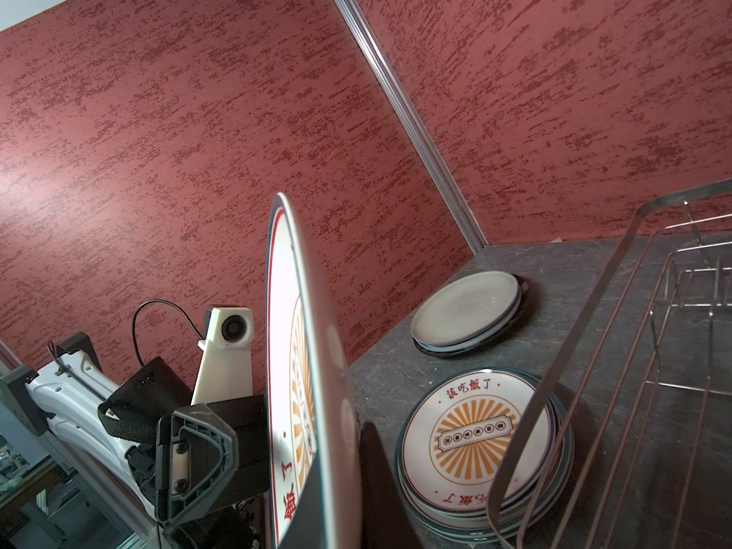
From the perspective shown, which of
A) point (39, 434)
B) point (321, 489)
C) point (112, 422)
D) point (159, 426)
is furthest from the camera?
point (39, 434)

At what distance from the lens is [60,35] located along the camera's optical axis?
566mm

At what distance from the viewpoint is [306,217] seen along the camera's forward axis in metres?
0.75

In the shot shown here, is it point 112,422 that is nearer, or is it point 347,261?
point 112,422

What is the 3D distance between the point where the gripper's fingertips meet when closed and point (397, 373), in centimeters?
53.6

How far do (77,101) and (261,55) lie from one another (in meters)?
0.39

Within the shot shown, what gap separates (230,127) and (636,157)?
2.504ft

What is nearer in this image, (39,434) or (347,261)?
(39,434)

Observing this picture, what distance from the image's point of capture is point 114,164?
60.9 cm

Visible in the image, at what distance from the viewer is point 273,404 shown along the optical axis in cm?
20.2

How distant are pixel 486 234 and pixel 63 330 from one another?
102.3 cm

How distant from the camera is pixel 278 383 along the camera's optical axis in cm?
19.5

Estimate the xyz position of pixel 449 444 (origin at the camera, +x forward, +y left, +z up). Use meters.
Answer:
(0.378, -0.097, -0.189)

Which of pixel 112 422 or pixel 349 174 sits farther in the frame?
pixel 349 174

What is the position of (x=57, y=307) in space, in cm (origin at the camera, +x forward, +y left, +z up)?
(58.6, 63.2, -6.3)

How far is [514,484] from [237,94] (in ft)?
2.68

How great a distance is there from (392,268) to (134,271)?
60.6 cm

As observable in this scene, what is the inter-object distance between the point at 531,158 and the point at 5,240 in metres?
1.05

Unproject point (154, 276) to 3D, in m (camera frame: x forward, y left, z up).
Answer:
(0.645, 0.466, -0.003)

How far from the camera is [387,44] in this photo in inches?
29.53

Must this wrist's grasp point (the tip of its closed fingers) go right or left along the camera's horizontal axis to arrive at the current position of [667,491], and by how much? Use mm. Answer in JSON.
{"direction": "right", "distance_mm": 243}

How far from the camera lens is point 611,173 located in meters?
0.54

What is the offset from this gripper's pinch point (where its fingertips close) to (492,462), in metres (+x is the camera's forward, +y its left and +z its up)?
(0.237, -0.137, -0.132)

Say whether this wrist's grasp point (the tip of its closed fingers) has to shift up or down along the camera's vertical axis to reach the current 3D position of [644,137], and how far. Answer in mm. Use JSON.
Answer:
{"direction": "up", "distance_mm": 235}

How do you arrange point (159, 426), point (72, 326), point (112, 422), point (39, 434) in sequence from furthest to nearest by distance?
point (72, 326), point (39, 434), point (112, 422), point (159, 426)

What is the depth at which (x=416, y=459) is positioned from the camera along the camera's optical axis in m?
0.38

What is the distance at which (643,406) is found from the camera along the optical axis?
323mm
